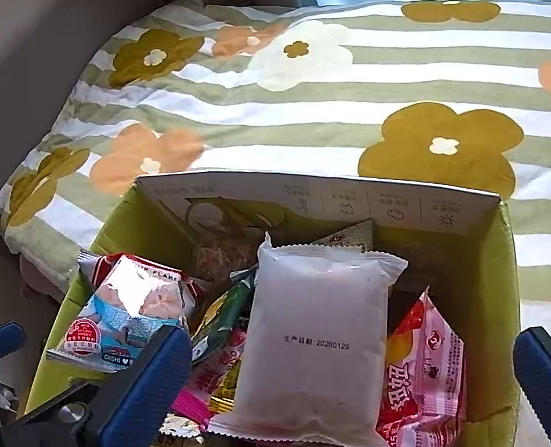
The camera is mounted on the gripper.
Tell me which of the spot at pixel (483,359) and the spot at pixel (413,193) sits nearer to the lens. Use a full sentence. Measured from the camera, the closer of the spot at pixel (483,359) and the spot at pixel (413,193) is the spot at pixel (483,359).
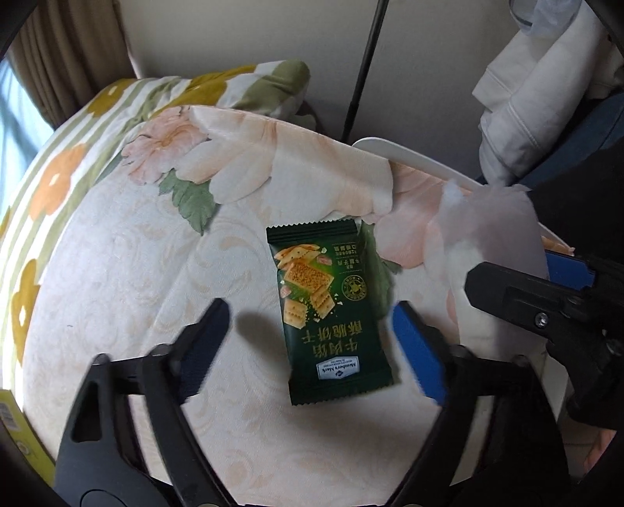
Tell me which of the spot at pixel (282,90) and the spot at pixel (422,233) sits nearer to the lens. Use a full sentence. Measured from the camera, the closer of the spot at pixel (282,90) and the spot at pixel (422,233) is the spot at pixel (422,233).
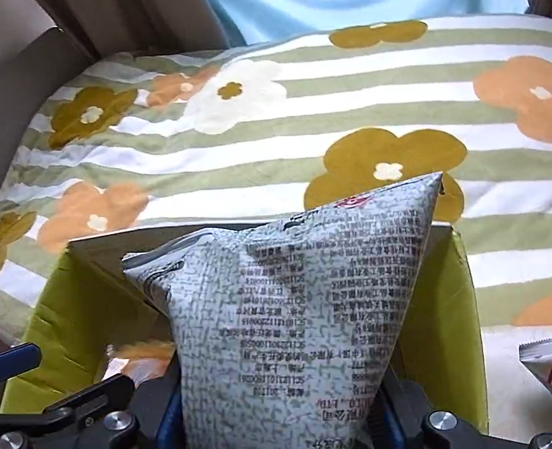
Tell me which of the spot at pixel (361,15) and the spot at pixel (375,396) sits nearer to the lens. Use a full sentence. Measured from the camera, the closer of the spot at pixel (361,15) and the spot at pixel (375,396) is the spot at pixel (375,396).
